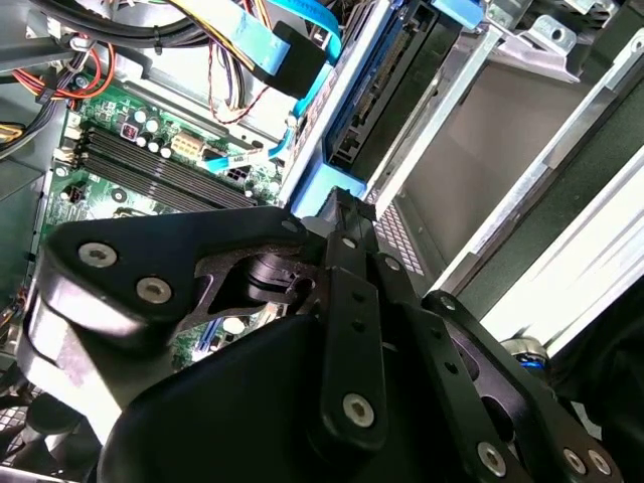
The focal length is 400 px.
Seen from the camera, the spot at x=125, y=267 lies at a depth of 2.8 inches.
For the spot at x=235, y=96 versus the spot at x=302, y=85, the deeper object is the spot at x=235, y=96.
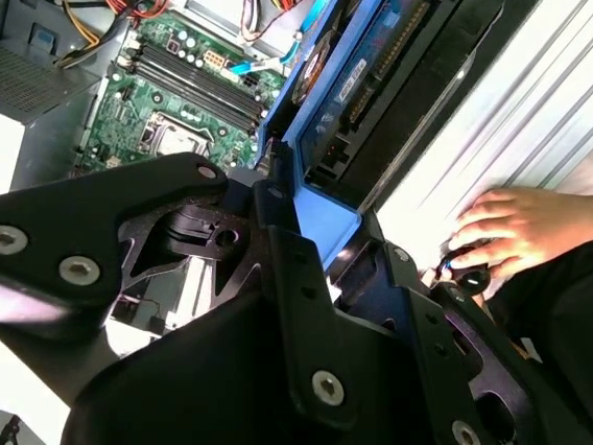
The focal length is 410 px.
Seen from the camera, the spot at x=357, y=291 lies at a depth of 5.0 inches.
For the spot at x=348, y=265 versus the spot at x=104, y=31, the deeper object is the spot at x=104, y=31.
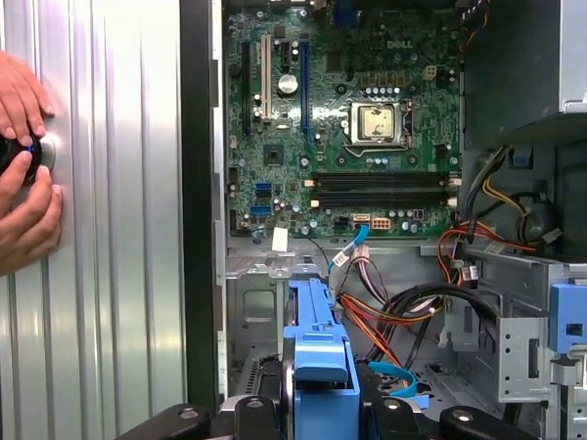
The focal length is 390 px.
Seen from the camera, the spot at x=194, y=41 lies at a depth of 10.1 inches.
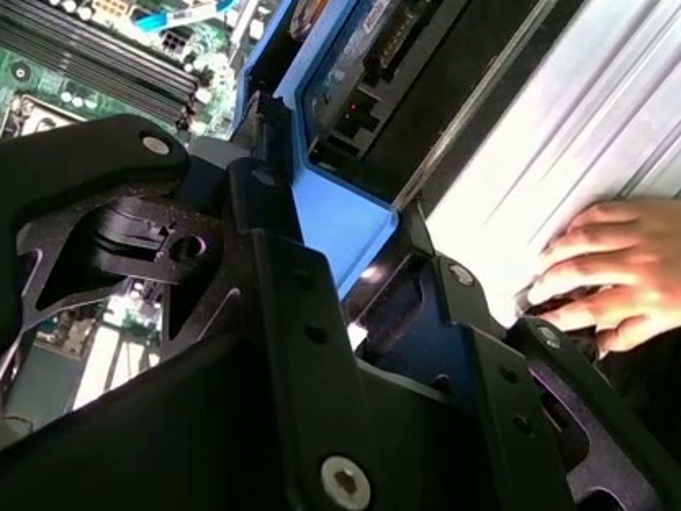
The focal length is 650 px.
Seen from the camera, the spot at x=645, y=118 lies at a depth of 17.9 inches.
